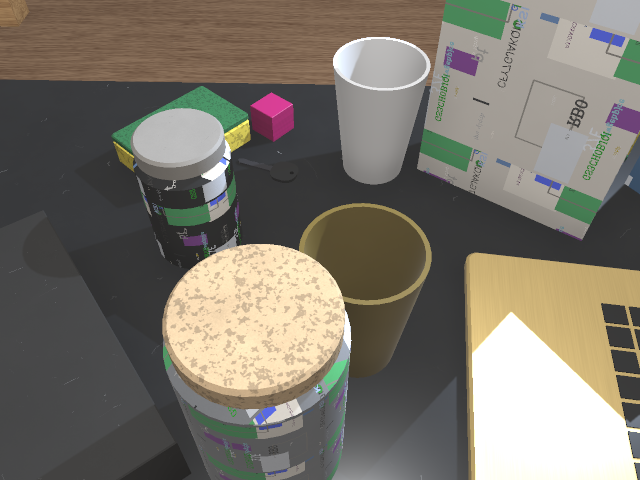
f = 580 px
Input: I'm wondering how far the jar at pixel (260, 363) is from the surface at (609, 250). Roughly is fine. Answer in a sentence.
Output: As the crow flies, the surface at (609, 250) to the jar at pixel (260, 363) is 0.35 metres.
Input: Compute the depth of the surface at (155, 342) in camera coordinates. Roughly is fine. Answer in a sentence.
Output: The z-distance from the camera to the surface at (155, 342) is 0.40 metres.
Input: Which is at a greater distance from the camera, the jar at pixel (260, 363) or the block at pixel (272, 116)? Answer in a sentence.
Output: Depth comparison of the jar at pixel (260, 363) and the block at pixel (272, 116): the farther is the block.
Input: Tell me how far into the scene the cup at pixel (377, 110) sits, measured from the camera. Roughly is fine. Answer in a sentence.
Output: Along the camera's viewing axis, the cup at pixel (377, 110) is 0.44 metres out.
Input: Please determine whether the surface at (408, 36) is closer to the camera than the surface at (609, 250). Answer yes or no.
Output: no
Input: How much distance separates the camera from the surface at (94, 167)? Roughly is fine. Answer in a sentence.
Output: From the viewpoint of this photo, the surface at (94, 167) is 0.52 metres away.
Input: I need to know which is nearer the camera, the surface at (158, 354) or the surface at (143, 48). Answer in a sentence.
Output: Of the surface at (158, 354) and the surface at (143, 48), the lower depth value goes to the surface at (158, 354).
